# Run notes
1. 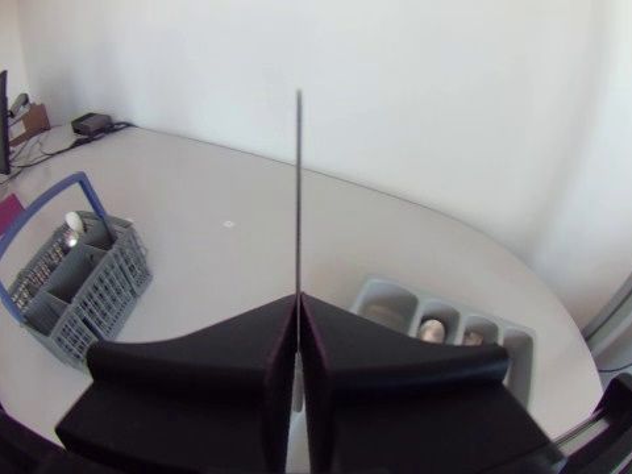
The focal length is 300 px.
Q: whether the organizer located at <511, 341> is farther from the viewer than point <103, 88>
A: nope
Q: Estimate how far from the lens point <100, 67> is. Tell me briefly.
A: That's 87.8cm.
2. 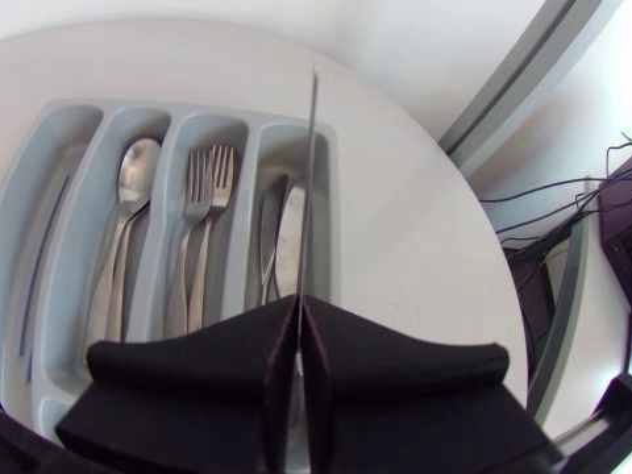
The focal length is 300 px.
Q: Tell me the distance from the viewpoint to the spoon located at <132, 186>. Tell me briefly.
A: The depth is 21.2cm.
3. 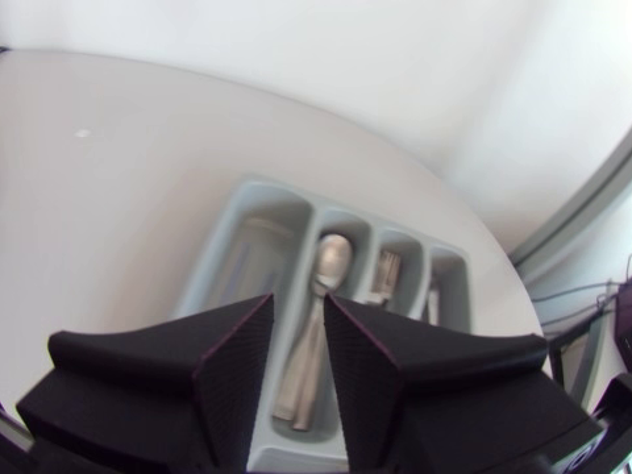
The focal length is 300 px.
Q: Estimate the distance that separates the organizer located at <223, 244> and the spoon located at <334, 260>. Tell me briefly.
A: Straight line: 11.7cm.
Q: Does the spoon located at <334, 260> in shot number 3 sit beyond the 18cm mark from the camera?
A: yep
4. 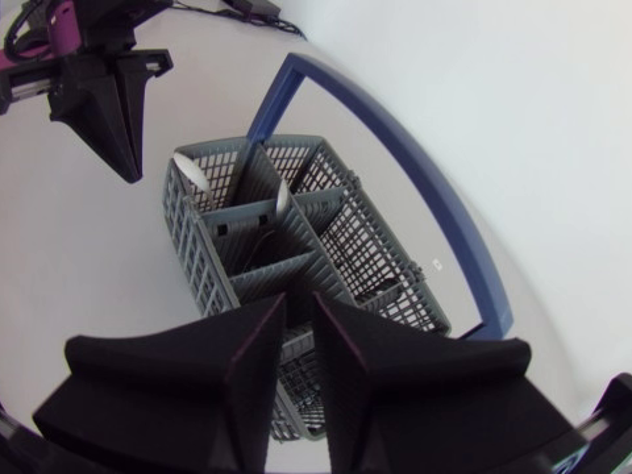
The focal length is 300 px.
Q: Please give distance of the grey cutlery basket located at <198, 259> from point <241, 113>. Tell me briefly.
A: It comes to 33.8cm.
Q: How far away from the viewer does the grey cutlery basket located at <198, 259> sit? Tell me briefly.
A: I'd say 19.3cm.
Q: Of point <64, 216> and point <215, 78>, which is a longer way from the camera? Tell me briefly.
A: My answer is point <215, 78>.
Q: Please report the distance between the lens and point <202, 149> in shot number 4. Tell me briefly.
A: 21.5cm or so.
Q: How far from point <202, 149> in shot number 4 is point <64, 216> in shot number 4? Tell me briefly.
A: My estimate is 18.7cm.
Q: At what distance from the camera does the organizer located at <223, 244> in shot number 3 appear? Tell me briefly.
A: Around 27.5cm.
